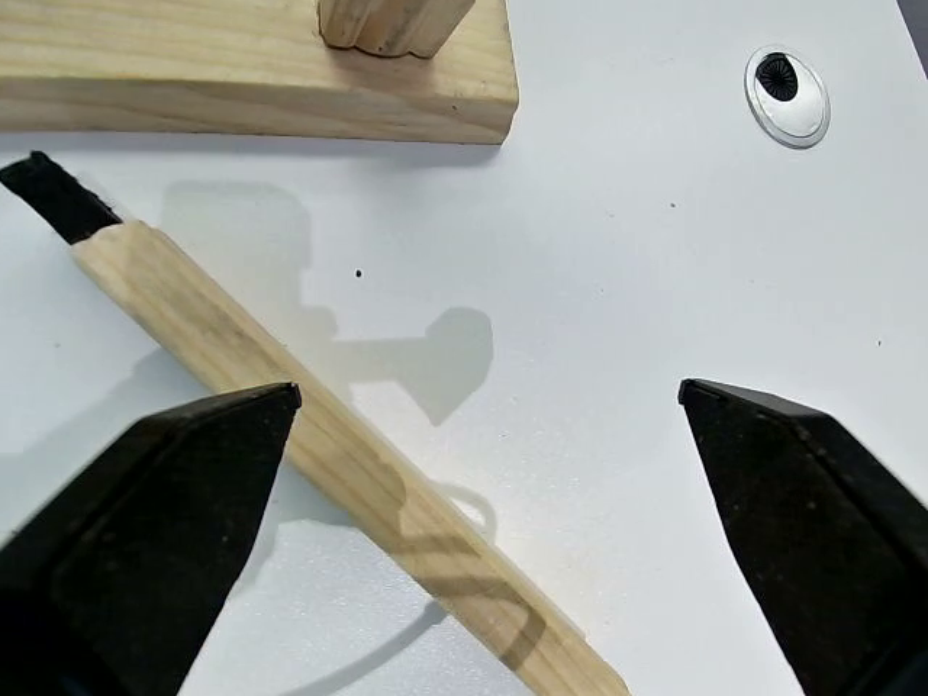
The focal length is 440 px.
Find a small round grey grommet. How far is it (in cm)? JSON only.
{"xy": [783, 92], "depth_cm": 23.9}
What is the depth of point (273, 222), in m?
0.159
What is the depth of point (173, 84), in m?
0.134
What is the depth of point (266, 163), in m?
0.160
